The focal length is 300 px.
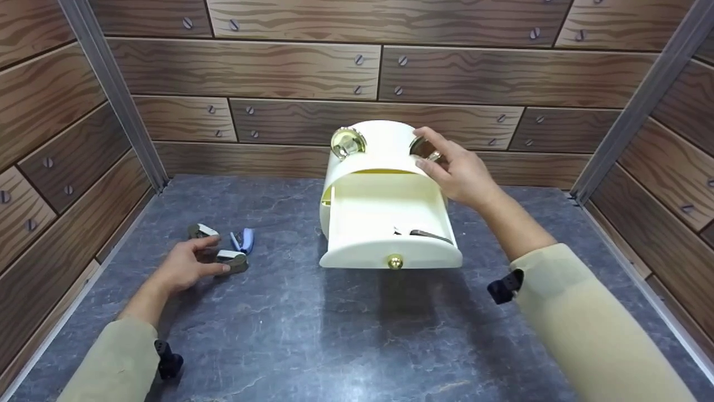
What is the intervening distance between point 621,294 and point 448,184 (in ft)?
1.56

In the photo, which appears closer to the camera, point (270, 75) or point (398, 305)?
point (398, 305)

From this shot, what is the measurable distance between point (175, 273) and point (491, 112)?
751 millimetres

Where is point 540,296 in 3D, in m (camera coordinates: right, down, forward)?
(0.229, 0.120, 0.357)

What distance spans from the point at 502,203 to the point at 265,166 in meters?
0.62

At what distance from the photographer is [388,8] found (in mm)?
590

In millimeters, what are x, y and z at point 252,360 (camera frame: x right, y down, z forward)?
(-154, 275, 501)

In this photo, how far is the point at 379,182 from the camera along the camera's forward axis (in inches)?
22.45

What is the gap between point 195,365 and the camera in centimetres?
49.3

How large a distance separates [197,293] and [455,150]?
21.34 inches

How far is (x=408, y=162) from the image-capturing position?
0.51 metres

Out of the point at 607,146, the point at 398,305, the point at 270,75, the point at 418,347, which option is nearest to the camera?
the point at 418,347

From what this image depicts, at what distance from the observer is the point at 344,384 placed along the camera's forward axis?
0.47 metres

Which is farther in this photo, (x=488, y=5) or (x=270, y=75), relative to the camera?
(x=270, y=75)

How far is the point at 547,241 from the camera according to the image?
0.39 meters

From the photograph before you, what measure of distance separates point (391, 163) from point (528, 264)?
245mm

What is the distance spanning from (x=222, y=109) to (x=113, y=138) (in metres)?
0.26

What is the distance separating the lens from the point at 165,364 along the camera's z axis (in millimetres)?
448

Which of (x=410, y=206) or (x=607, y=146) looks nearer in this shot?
(x=410, y=206)

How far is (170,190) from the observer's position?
0.81 metres

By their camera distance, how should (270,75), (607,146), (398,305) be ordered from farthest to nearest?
(607,146)
(270,75)
(398,305)

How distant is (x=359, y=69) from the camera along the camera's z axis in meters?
0.67

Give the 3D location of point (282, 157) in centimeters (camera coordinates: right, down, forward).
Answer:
(-17.2, -10.2, 83.1)
